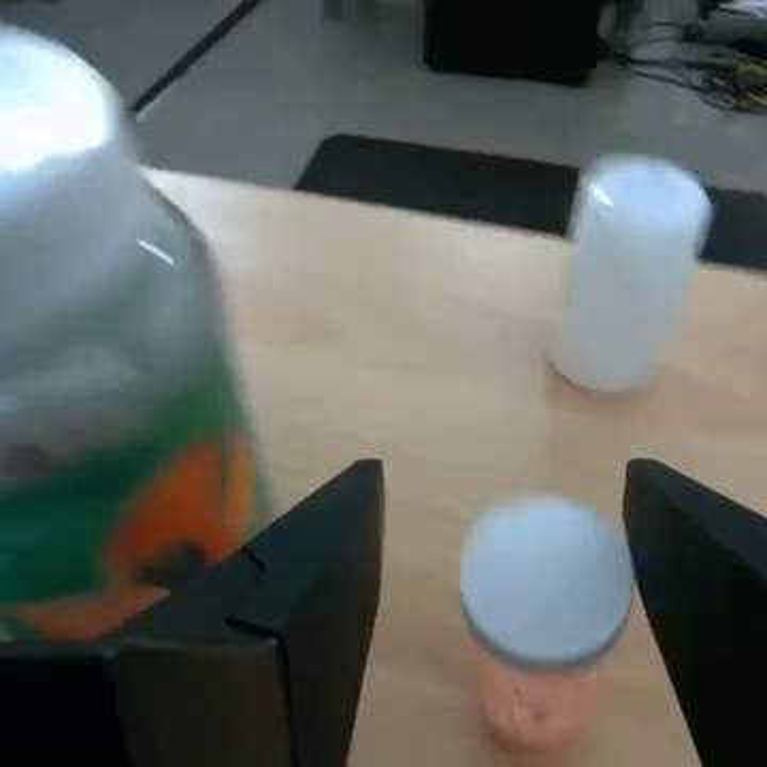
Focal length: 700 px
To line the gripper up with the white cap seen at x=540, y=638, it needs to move 2 mm to the right.
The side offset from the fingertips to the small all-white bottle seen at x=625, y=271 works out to 32 mm to the right.
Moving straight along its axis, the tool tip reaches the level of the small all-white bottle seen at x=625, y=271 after 80 mm.
